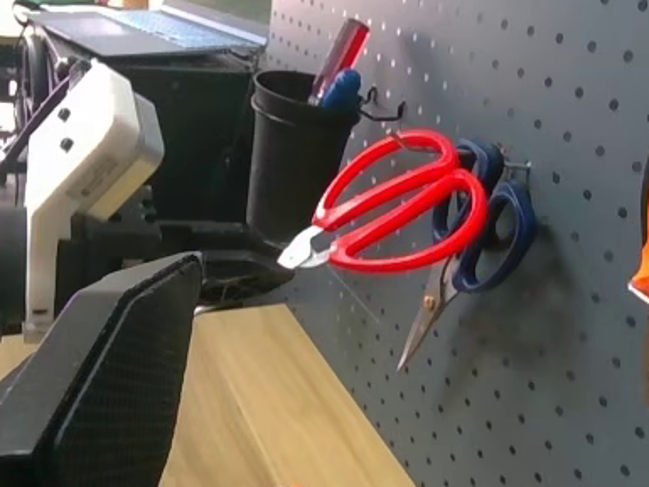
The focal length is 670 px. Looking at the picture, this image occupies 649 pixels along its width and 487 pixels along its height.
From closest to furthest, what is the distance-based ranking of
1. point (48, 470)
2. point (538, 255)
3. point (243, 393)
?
point (48, 470) < point (538, 255) < point (243, 393)

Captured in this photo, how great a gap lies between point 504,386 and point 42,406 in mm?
357

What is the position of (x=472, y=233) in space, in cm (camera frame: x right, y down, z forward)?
(7.4, -0.5, 32.8)

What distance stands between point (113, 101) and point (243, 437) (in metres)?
0.37

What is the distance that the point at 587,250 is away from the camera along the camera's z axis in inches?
12.60

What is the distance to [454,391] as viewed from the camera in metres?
0.44

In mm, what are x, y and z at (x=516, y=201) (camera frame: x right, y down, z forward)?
(101, -22, 343)

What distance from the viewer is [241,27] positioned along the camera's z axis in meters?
1.00

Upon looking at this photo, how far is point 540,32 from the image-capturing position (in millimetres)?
339

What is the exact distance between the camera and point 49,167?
0.25 meters

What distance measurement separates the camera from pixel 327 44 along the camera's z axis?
0.60 m

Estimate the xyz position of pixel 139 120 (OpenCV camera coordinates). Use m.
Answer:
(-0.067, -0.045, 0.245)

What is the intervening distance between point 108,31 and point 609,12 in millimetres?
803

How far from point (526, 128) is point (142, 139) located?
20.8 centimetres

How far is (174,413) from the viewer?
0.09 meters

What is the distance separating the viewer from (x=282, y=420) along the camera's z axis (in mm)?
563

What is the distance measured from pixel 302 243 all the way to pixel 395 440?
260 mm

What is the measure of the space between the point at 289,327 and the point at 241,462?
0.20 m

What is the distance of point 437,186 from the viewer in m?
0.31

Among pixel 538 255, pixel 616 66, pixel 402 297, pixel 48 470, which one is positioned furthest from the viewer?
pixel 402 297

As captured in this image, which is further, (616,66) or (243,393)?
(243,393)

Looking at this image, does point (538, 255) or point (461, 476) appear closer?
point (538, 255)

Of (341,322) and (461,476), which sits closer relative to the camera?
(461,476)
